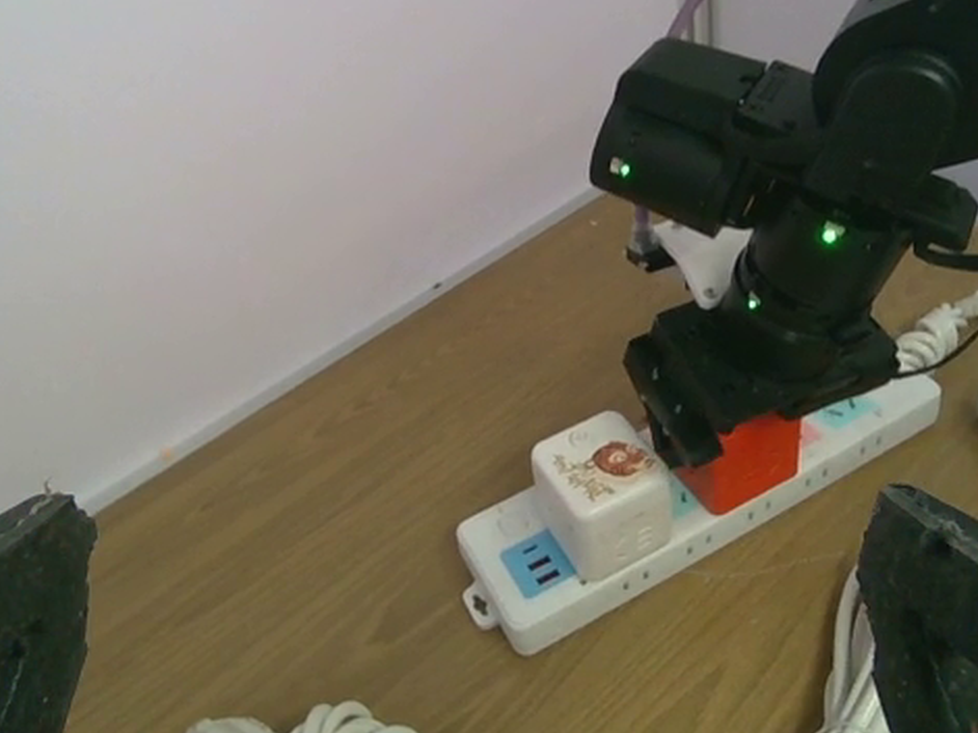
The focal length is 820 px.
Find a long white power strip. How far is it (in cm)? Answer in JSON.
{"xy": [526, 592], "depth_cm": 42.8}
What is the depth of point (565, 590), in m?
0.426
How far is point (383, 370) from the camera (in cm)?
64.4
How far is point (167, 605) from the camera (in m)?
0.497
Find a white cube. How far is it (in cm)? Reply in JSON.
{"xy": [601, 480], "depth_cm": 40.8}
